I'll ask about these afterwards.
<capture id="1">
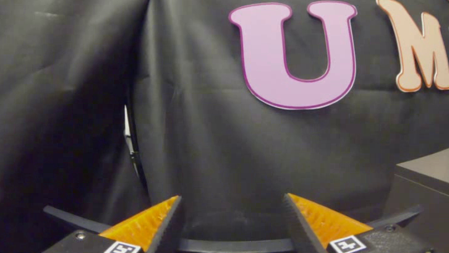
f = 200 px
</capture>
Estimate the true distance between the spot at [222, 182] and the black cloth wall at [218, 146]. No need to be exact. Approx. 0.08m.
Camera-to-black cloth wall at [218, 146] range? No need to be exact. Approx. 0.36m.
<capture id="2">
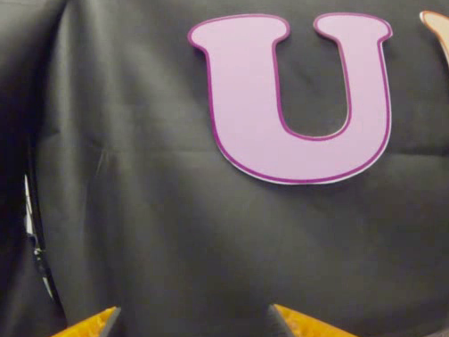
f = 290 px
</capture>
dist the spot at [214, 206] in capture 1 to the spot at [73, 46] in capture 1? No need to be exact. Approx. 0.42m.
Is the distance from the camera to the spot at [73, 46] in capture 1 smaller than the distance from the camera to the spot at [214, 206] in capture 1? Yep.
